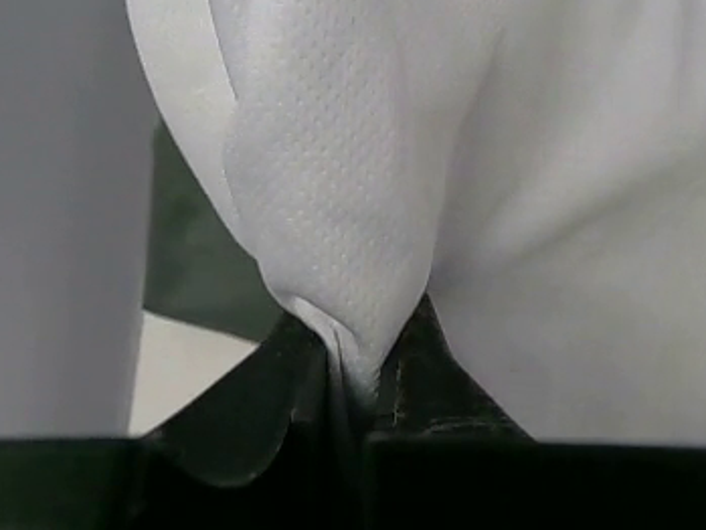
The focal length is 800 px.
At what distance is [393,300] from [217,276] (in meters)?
0.26

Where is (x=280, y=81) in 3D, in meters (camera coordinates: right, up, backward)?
(-0.011, 0.027, -0.118)

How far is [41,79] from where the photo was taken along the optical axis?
406mm

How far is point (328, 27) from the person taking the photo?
12.1 cm

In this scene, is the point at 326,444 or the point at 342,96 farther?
the point at 342,96

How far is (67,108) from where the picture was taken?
421 mm

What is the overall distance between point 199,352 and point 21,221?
4.41 inches

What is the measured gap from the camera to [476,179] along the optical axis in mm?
152

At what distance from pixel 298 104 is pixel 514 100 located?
2.16 inches

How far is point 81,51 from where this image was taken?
1.386ft

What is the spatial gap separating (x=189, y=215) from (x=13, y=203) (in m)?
0.09

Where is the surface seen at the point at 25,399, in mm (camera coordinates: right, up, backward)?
(-171, -70, -429)

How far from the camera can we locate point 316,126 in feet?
0.39

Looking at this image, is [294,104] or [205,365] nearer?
[294,104]

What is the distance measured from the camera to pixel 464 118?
145 mm

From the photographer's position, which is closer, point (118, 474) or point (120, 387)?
point (118, 474)

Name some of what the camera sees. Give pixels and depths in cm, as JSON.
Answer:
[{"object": "white t-shirt", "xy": [514, 132], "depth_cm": 15.8}, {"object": "dark grey-green t-shirt", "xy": [195, 261], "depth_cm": 38.3}]

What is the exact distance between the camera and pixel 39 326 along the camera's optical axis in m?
0.43
